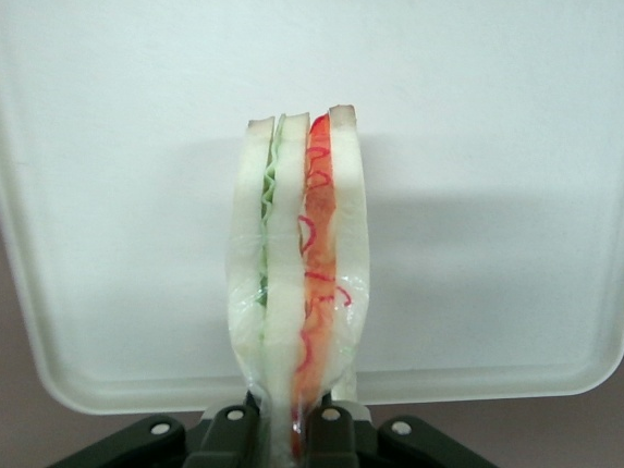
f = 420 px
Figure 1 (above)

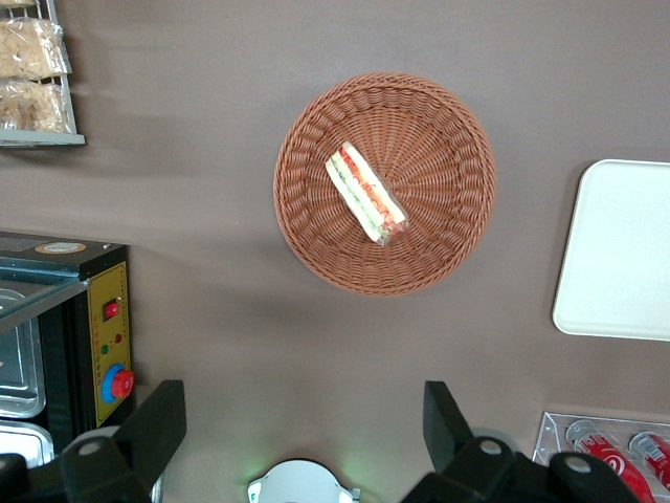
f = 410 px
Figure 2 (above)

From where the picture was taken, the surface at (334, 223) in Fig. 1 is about 13.8 centimeters away.
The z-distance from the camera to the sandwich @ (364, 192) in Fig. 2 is 50.2 centimeters.
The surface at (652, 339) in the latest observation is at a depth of 63.2 centimeters.
